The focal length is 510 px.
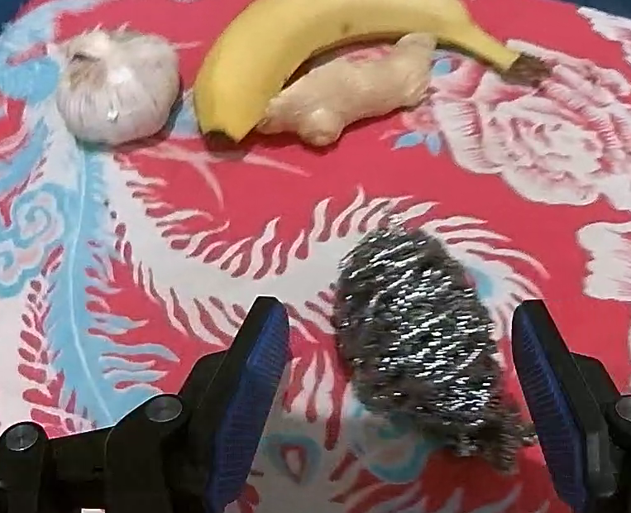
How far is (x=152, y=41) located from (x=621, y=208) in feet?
0.68

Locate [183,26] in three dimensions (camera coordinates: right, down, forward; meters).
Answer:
(-0.074, -0.118, 0.245)

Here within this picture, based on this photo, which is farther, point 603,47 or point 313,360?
point 603,47

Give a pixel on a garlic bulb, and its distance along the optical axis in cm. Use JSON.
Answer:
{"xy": [119, 96], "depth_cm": 17.8}

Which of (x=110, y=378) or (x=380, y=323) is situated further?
(x=110, y=378)

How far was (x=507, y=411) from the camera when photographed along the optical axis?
127 mm

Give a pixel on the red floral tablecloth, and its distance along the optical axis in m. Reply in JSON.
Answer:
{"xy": [582, 141], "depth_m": 0.204}

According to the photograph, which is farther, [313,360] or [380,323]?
[313,360]

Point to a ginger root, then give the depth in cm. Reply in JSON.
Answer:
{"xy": [359, 92], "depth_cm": 19.3}

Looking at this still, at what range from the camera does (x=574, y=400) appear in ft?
0.26

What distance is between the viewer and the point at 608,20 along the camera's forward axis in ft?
0.85

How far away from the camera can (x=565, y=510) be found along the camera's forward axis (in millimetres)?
129

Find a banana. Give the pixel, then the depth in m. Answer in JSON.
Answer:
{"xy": [326, 26], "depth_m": 0.210}

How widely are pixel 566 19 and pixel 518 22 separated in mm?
37

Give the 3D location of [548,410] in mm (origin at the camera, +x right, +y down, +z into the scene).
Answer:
(42, 30, 86)

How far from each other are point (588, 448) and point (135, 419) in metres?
0.07

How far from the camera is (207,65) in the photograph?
0.611 feet

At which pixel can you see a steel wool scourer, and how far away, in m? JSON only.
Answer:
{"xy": [417, 340], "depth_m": 0.124}

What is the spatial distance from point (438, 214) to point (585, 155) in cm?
8.0

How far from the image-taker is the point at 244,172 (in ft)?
0.64

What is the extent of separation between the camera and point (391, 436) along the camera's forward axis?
14.5 cm

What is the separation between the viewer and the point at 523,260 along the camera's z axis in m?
0.17
